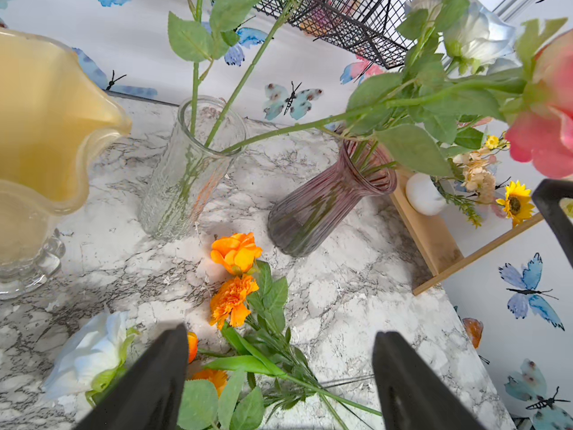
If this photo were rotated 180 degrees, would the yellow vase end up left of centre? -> No
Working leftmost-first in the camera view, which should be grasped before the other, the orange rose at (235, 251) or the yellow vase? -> The yellow vase
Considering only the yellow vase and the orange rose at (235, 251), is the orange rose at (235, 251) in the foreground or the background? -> The background
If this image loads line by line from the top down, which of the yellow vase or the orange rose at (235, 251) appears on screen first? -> The yellow vase
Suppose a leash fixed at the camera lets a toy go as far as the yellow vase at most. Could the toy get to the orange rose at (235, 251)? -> No
